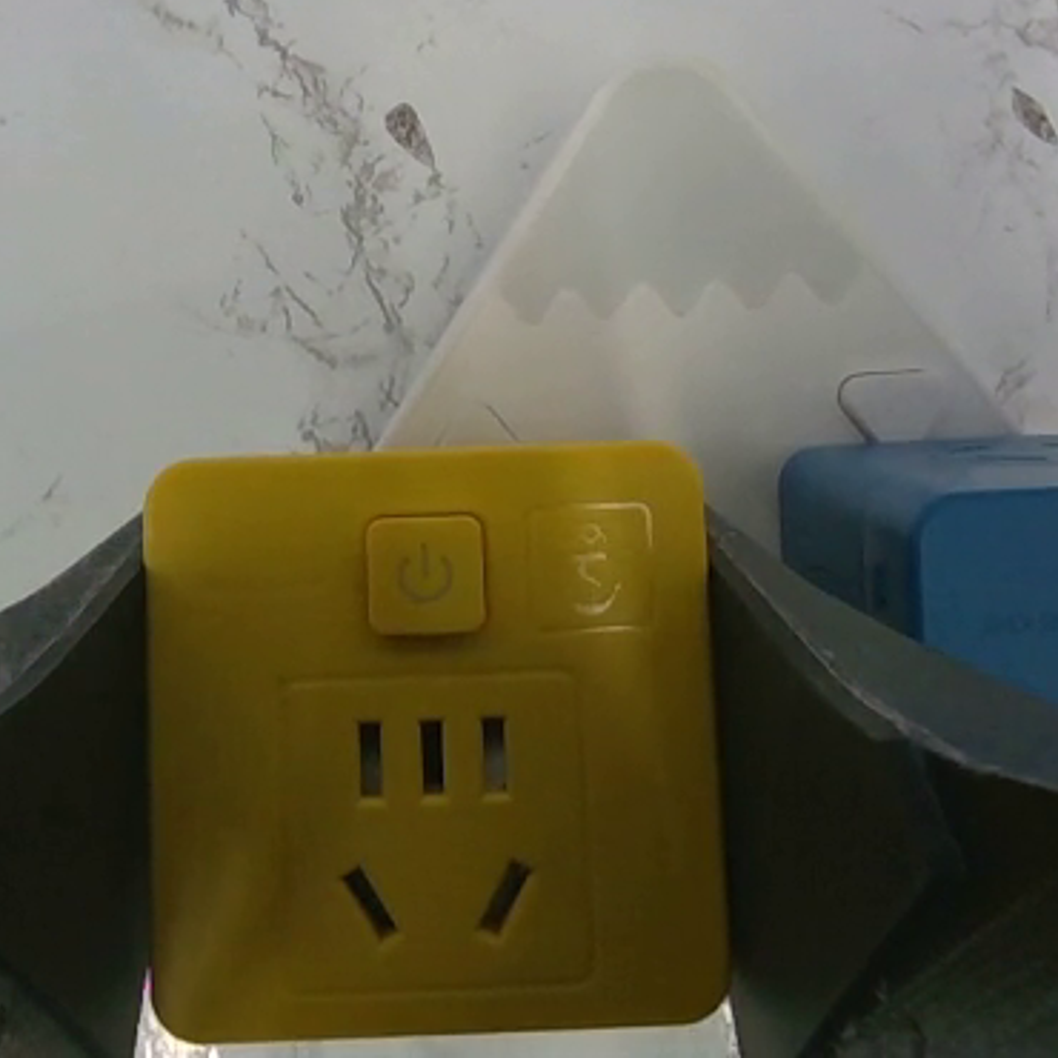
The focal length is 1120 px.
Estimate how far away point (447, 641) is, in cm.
12.1
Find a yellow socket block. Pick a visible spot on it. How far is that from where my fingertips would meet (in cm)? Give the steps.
Where the fingertips would meet: pixel (432, 531), depth ≈ 14.9 cm
Yellow socket block: pixel (436, 773), depth ≈ 11.9 cm
Forward = object depth - fingertip depth = 11.9 - 14.9 = -3.0 cm
Right of the fingertips ≈ 0.1 cm
Down from the fingertips ≈ 2.2 cm
Total distance = sqrt(forward^2 + right^2 + down^2) = sqrt((-3.0)^2 + 0.1^2 + 2.2^2) = 3.7 cm
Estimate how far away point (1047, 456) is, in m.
0.17
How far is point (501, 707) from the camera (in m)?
0.12
